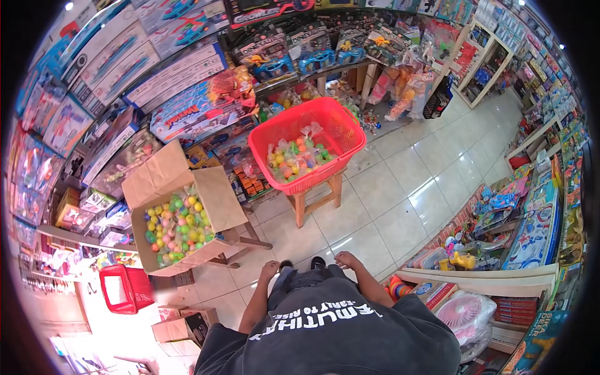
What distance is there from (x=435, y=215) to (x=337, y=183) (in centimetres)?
112.9

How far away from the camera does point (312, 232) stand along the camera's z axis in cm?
144.1

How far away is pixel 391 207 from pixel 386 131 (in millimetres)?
725

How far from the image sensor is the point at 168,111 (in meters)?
0.531

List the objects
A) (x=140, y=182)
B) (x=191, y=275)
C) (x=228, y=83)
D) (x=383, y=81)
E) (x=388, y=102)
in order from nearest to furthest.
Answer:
(x=228, y=83) → (x=140, y=182) → (x=383, y=81) → (x=191, y=275) → (x=388, y=102)

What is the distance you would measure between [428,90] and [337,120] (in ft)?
3.283

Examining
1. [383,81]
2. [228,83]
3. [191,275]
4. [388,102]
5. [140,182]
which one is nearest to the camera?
[228,83]

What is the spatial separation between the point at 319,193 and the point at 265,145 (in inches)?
32.27

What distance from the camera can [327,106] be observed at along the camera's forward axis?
0.758 meters

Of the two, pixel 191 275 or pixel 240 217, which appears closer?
pixel 240 217

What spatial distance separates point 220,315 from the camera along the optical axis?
123.2cm

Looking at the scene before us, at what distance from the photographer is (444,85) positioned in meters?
1.230

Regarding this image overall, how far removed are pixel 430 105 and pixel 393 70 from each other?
621 mm

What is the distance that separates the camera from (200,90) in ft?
1.797

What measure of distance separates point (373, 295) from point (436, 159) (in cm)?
182.2

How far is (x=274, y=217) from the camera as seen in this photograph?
1.467m

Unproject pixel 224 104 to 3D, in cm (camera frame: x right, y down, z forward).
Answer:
(-27.5, -30.1, 60.9)

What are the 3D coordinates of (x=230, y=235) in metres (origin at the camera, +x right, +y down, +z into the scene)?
(-0.279, 0.185, 0.712)

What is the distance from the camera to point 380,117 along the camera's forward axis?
1637mm

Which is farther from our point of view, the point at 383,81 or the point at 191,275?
the point at 191,275

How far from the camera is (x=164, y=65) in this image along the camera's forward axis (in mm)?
425

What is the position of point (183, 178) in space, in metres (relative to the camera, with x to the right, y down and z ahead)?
(-0.469, -0.039, 0.668)

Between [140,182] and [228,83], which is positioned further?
[140,182]
